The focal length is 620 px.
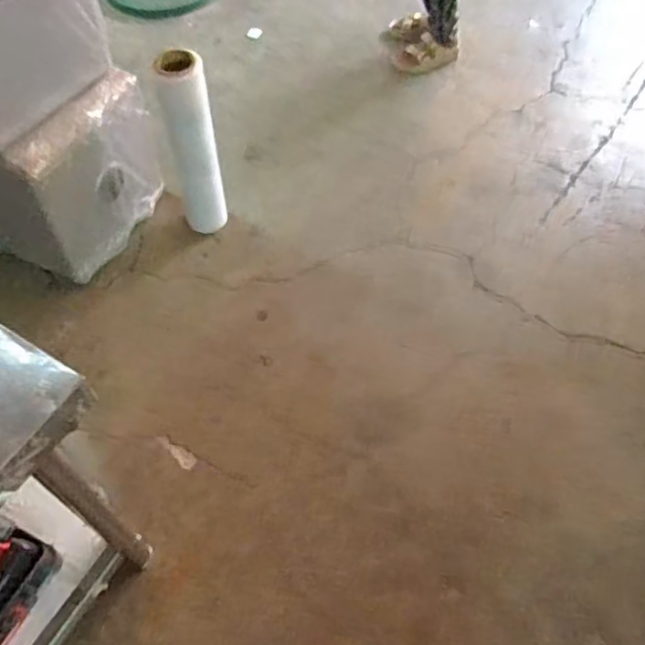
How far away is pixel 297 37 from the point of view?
2.275 meters

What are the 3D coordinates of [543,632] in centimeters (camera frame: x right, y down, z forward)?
(44.8, 63.0, 126.2)

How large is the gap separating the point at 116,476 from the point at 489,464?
84.1cm

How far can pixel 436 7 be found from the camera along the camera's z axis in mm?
2002

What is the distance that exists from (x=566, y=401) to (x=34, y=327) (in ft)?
4.335

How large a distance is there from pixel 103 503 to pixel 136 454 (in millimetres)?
397

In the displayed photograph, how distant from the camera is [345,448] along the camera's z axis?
144.5 cm

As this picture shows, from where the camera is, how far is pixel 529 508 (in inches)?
55.24

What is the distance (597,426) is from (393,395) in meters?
0.473

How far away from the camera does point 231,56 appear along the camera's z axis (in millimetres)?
2190

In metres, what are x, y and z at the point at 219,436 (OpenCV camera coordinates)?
(-0.237, 0.262, 1.431)

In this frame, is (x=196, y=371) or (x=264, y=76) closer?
(x=196, y=371)

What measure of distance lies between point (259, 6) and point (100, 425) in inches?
68.77

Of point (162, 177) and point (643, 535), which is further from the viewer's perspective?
point (162, 177)

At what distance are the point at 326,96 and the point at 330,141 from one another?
233 mm

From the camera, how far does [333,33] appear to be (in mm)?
2311

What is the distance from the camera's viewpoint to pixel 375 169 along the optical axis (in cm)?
187.8

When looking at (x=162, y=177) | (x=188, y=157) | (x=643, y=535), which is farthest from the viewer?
(x=162, y=177)

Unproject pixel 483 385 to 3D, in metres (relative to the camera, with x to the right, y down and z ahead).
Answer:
(0.384, 0.149, 1.479)

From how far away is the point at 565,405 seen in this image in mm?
1466

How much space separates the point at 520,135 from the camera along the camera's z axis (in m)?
1.995

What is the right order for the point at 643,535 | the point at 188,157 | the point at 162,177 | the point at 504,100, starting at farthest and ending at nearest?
the point at 504,100, the point at 162,177, the point at 188,157, the point at 643,535

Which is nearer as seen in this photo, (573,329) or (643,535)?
(643,535)
